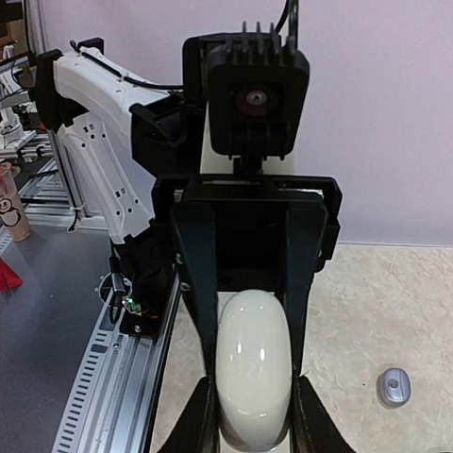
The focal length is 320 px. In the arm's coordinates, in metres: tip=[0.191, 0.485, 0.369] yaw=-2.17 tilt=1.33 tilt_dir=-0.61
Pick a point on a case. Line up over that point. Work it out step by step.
Case: pixel (254, 373)
Spot straight below the gripper: (253, 391)
Offset right in the image ~ 0.000 m
Offset up in the image ~ -0.001 m
Image right, in the arm's axes = (cos(yaw), sin(yaw)) = (cos(-2.17), sin(-2.17)) = (-0.564, -0.826)
Image up, in the arm's axes = (-sin(yaw), cos(yaw)) = (0.826, -0.564)
Move = offset right * image right + offset up * image up = 0.000 * (-0.564, -0.826) + (-0.001) * (0.826, -0.564) = (-0.001, 0.001) m
New position = tip + move = (0.191, 0.485) + (-0.001, 0.001) = (0.190, 0.486) m
Distance to move = sqrt((-0.001)**2 + 0.001**2) = 0.001 m
Lined up to begin with (within 0.02 m)? 0.001 < 0.02, so yes
